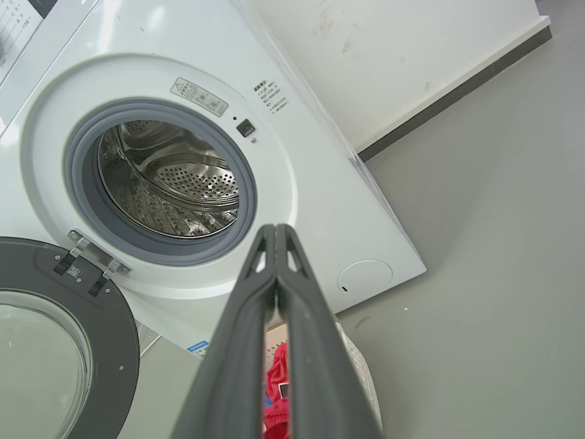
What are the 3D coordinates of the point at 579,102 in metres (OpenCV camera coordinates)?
(0.660, -0.268, 0.708)

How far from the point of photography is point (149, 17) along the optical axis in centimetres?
36.0

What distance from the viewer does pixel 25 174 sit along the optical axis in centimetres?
48.1

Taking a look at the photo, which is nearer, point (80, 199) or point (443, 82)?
point (80, 199)

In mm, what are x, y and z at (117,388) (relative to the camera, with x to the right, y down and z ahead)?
(-334, 323, 549)

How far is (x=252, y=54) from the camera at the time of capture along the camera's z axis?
388mm

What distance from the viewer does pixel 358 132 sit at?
3.528 feet

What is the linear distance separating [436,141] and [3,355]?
1.129 metres

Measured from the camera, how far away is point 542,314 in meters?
0.490

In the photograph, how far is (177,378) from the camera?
0.962 metres

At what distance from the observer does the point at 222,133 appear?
18.58 inches

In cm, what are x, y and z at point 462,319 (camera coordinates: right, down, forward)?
(30.4, 17.8, 56.0)

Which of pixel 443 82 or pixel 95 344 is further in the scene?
pixel 443 82

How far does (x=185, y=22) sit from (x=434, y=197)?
0.691m

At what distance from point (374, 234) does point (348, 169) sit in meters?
0.149

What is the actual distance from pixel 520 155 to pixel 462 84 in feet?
1.279

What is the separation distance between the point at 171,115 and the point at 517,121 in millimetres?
843

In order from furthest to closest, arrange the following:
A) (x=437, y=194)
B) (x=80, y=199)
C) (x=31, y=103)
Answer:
(x=437, y=194), (x=80, y=199), (x=31, y=103)

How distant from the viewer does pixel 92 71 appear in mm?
401

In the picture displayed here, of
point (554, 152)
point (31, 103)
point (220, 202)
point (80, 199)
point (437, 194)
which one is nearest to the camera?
point (31, 103)

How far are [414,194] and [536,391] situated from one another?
1.725 ft

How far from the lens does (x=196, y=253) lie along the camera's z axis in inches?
24.19
